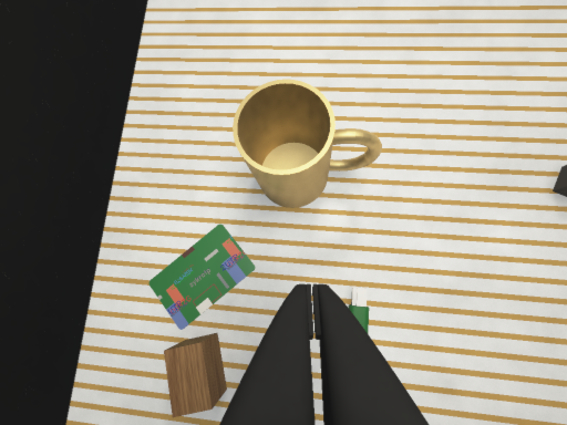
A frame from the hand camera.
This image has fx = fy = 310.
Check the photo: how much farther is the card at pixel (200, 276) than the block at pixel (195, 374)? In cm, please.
Roughly 5.3 cm.
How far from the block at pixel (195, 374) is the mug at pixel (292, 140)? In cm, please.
Roughly 20.9 cm.
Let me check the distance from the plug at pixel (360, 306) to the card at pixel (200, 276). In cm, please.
Roughly 14.1 cm.
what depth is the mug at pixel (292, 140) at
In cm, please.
Roughly 29.1 cm.
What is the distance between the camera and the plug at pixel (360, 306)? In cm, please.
Roughly 25.5 cm.
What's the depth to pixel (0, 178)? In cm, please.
Roughly 51.1 cm.
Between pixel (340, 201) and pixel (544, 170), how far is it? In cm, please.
Roughly 17.8 cm.
